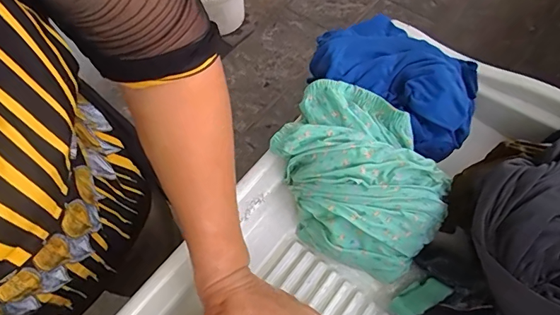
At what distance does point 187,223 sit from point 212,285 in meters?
0.060

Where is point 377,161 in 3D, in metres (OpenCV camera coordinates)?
(0.098, 0.004, 0.426)

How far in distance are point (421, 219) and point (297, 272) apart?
0.147 metres

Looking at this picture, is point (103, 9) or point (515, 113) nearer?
point (103, 9)

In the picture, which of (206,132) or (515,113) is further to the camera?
(515,113)

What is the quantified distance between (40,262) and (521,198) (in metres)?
0.455

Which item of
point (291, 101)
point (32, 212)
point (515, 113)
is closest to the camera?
point (32, 212)

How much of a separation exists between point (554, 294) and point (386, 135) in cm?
21.3

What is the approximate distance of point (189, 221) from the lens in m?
0.372

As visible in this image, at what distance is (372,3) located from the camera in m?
1.769

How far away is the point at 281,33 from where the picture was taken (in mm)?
1763

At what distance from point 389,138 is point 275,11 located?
1.529 meters

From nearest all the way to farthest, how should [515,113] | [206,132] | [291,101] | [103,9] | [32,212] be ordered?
[103,9] < [32,212] < [206,132] < [515,113] < [291,101]

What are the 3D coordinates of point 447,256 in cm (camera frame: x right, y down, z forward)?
(18.2, 10.7, 46.1)

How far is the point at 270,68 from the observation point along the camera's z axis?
1.621 metres

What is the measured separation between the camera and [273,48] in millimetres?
1652

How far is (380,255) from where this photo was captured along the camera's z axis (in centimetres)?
44.5

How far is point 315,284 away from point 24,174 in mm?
320

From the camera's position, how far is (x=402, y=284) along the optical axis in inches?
18.52

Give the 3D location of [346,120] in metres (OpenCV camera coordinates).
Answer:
(0.073, -0.041, 0.469)

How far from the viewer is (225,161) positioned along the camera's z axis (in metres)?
0.375

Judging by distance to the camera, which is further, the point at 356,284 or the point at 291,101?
the point at 291,101

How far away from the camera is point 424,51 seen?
20.43 inches
